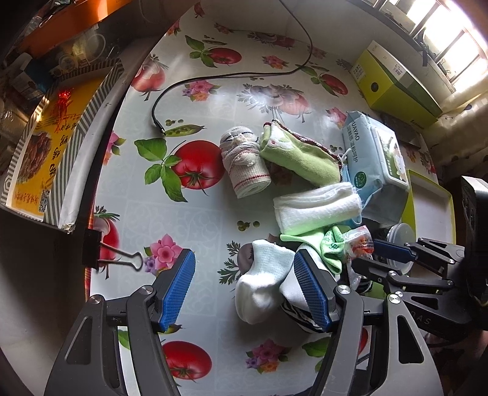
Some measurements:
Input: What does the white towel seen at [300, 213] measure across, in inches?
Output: 1.7 in
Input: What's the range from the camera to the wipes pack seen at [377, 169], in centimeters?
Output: 19.9 cm
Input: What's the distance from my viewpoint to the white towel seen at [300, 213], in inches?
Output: 8.0 in
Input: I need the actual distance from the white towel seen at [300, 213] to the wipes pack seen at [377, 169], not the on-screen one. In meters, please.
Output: 0.126 m
